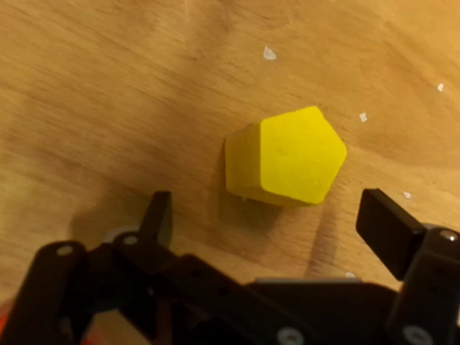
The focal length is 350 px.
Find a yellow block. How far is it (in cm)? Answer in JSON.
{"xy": [300, 156], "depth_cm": 13.9}
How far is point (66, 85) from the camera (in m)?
0.162
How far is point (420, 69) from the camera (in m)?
0.214
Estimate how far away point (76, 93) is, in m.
0.163
